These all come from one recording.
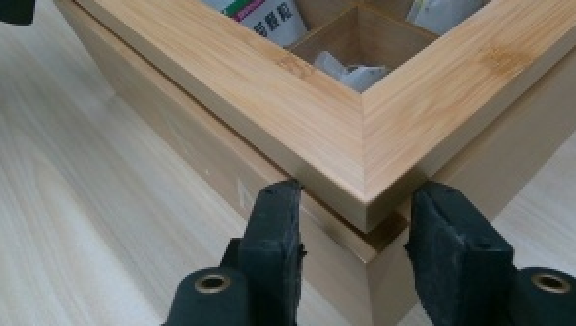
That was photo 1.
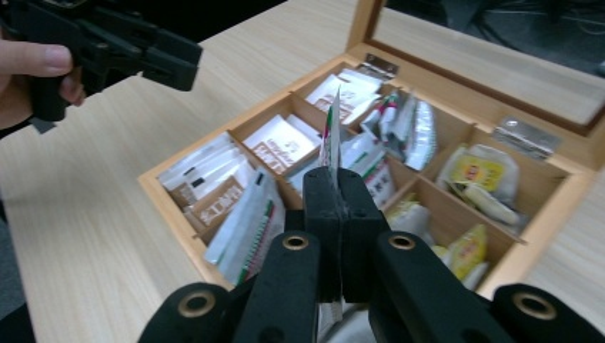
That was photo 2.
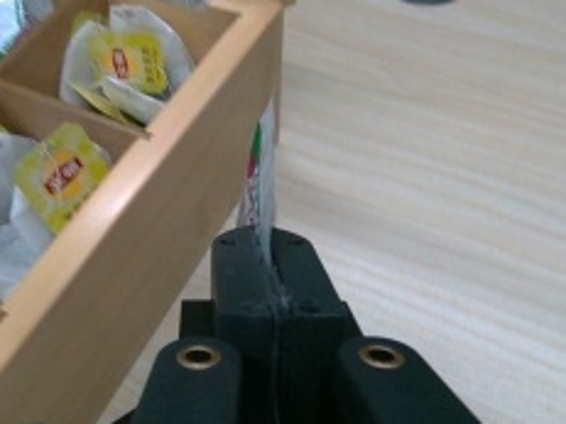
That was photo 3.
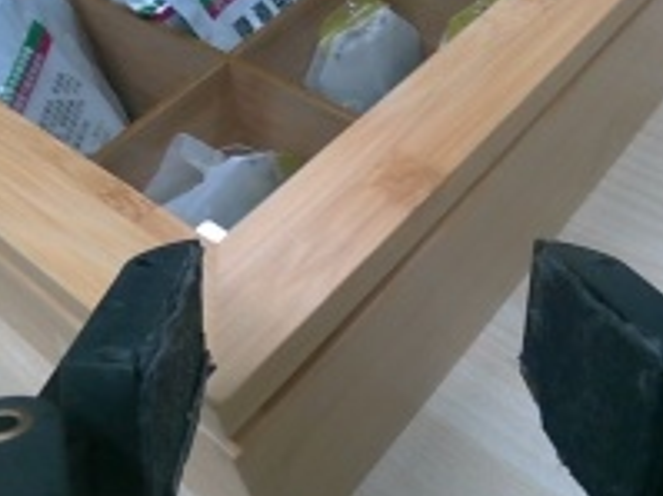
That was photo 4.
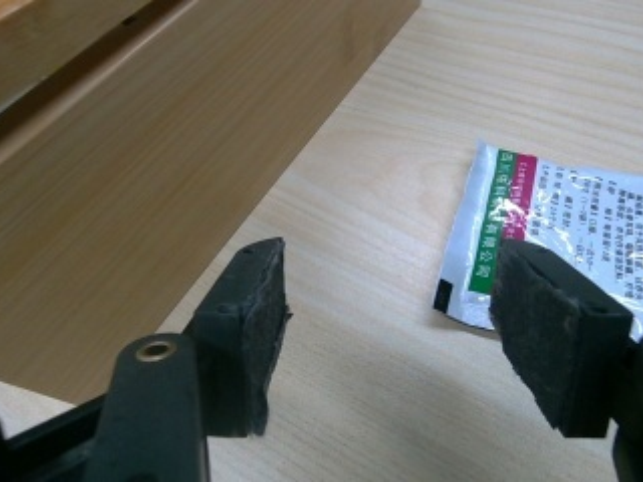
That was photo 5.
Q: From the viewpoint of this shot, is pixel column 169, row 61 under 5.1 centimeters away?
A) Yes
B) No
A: B
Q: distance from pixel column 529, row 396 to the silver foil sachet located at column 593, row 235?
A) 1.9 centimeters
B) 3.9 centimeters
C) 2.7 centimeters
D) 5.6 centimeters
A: D
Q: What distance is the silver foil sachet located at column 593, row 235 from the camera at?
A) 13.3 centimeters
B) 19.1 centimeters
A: A
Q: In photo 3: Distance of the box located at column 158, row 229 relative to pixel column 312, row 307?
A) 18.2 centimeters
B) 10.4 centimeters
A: B
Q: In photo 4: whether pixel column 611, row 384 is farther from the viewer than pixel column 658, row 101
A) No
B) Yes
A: A
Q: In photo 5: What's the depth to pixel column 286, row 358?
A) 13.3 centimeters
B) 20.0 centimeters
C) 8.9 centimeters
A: A
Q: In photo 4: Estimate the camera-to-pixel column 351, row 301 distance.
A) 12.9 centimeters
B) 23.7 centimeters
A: A
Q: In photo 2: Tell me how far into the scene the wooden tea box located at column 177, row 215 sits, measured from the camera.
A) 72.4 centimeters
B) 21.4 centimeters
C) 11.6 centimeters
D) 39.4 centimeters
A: B
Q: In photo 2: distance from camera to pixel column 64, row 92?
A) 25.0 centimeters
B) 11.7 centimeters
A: A
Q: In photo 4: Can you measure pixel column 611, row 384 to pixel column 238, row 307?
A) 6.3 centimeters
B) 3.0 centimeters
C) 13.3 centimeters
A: A
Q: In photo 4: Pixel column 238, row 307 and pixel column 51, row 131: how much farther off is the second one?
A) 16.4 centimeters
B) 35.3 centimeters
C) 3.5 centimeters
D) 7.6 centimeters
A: D
